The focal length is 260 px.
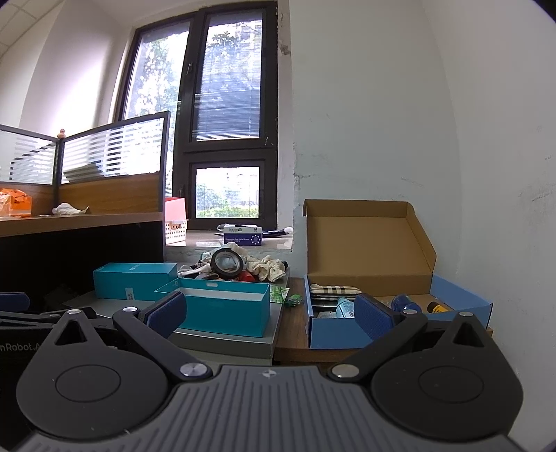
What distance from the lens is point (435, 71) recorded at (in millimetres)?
659

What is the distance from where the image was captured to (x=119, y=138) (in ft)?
2.613

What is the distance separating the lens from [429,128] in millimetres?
690

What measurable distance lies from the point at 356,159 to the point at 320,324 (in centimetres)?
56.6

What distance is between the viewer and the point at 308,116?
2.450 ft

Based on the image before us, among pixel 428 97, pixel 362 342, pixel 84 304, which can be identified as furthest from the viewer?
pixel 428 97

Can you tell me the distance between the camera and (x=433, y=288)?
1.745 ft

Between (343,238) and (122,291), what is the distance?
0.542 meters

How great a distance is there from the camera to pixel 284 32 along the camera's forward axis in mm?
1486

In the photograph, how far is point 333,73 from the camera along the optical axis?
28.32 inches

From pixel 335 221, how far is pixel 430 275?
0.309 metres

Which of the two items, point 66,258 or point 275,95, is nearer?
point 66,258

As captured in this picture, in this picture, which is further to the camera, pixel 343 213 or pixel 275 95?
pixel 275 95

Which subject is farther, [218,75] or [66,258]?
[218,75]

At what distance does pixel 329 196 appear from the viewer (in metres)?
0.759

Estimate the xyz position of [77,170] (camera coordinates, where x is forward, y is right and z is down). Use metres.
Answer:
(0.844, -0.803, -0.267)

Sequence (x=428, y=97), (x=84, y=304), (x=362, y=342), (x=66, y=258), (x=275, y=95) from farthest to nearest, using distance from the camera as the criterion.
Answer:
(x=275, y=95)
(x=66, y=258)
(x=428, y=97)
(x=84, y=304)
(x=362, y=342)

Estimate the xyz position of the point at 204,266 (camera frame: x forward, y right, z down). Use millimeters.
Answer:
(549, -141, 68)

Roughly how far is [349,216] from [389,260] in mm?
197

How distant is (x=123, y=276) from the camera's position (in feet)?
1.410

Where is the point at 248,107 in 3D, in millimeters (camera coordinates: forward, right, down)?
(1661, -146, -890)

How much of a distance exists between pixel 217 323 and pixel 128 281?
218 millimetres

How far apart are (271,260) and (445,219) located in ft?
1.923
